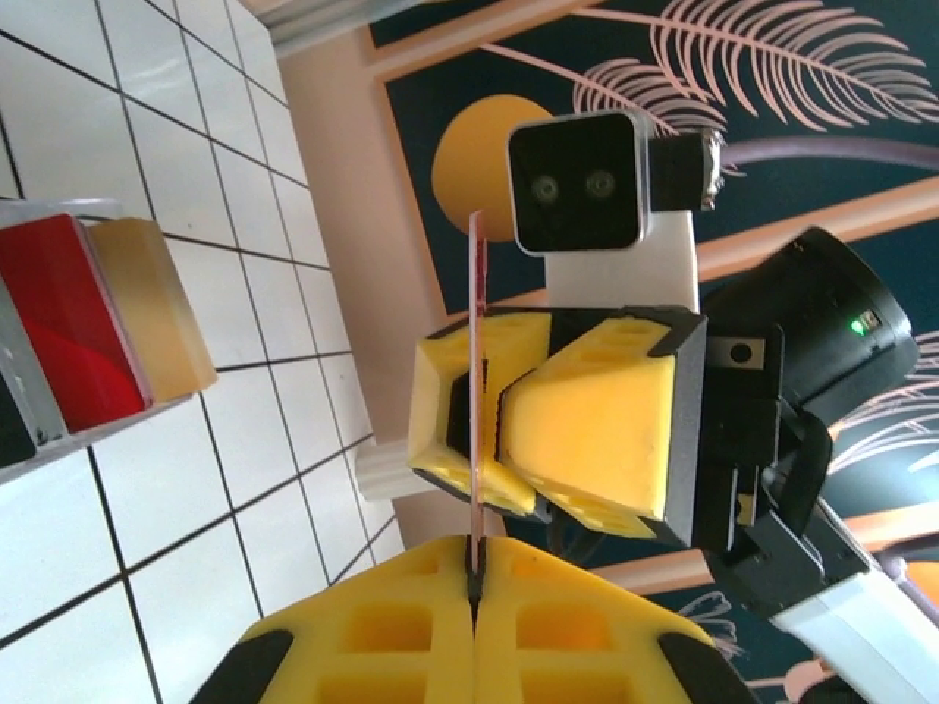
From this vantage point, how far off is the red credit card @ x=50, y=275? Reply in plain English.
The red credit card @ x=50, y=275 has a depth from the camera of 9.3 inches.
Is the red credit card @ x=50, y=275 leftward or rightward of the gripper? Reply in plain English.
With the gripper as reference, the red credit card @ x=50, y=275 sits to the left.
